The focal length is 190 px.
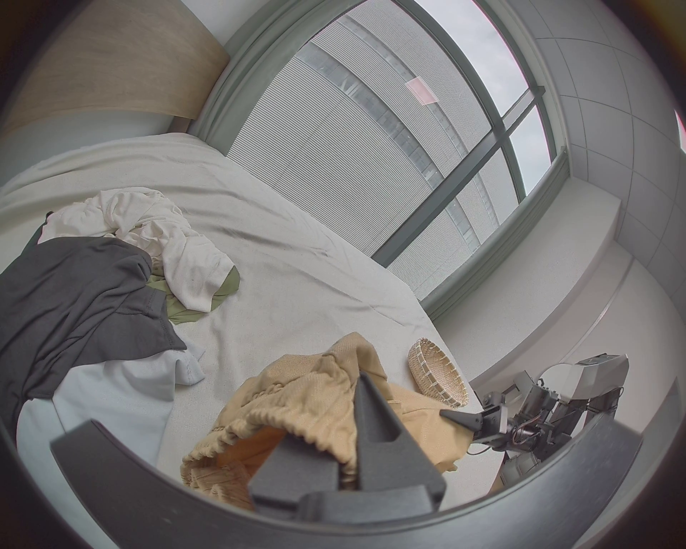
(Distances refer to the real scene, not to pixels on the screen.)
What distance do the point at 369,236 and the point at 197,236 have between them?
1.28m

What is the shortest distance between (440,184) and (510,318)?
140.9 cm

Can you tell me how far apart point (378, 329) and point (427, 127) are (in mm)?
1377

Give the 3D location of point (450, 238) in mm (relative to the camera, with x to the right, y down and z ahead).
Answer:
(954, -317, 1476)

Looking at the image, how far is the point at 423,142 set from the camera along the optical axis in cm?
108.2

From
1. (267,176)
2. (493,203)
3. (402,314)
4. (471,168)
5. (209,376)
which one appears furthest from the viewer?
(493,203)

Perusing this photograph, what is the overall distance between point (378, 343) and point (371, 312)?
150 mm

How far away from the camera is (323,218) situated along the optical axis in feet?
4.15

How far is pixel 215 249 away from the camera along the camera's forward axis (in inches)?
11.93

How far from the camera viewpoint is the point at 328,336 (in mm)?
406

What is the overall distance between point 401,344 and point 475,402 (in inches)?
24.02

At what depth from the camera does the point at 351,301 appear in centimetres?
60.7

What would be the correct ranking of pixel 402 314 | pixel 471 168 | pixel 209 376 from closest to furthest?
1. pixel 209 376
2. pixel 402 314
3. pixel 471 168

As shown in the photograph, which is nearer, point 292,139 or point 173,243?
point 173,243

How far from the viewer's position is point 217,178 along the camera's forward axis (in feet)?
1.82

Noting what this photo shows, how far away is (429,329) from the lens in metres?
1.07

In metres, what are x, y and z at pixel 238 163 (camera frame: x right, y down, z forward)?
(-0.636, -0.682, 0.935)

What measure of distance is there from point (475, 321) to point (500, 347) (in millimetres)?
358

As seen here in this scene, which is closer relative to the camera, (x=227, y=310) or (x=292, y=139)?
(x=227, y=310)

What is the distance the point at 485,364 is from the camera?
1363mm

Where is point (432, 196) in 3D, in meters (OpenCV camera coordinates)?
(0.725, -0.626, 1.325)

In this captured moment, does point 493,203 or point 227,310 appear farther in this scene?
point 493,203

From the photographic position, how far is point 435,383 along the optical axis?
416 mm
